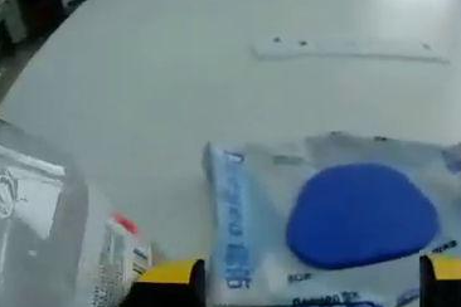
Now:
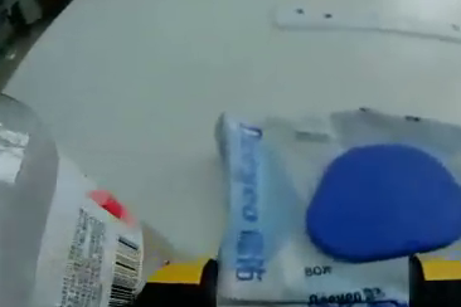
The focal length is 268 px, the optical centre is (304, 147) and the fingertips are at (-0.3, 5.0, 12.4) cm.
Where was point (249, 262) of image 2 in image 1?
[237, 271]
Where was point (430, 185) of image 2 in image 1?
[397, 198]
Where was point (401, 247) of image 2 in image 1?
[372, 254]
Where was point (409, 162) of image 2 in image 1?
[378, 179]
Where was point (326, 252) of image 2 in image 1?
[306, 261]
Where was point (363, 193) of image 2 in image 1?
[336, 208]
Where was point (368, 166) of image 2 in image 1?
[340, 184]
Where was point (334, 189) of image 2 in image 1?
[310, 206]
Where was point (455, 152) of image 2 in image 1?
[422, 167]
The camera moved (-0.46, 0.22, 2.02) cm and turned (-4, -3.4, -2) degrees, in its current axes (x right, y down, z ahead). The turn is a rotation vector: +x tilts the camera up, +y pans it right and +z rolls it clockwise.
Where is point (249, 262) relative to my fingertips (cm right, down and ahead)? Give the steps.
Same point in image 1: (237, 271)
Lens distortion: too large to triangulate
Depth ≈ 12.6 cm
Right of the camera ≈ -2.8 cm
Down from the camera ≈ 5.8 cm
From the fingertips = (right, down, depth) − fingertips = (-2.8, 5.8, 12.6) − (-0.3, 5.0, 12.4) = (-2.5, 0.8, 0.2) cm
Between the fingers? maybe
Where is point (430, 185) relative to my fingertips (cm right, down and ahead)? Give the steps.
Same point in image 1: (397, 198)
Lens distortion: too large to triangulate
Depth ≈ 16.0 cm
Right of the camera ≈ 8.2 cm
Down from the camera ≈ 2.5 cm
From the fingertips = (right, down, depth) − fingertips = (8.2, 2.5, 16.0) − (-0.3, 5.0, 12.4) = (8.5, -2.5, 3.6) cm
Between the fingers? no
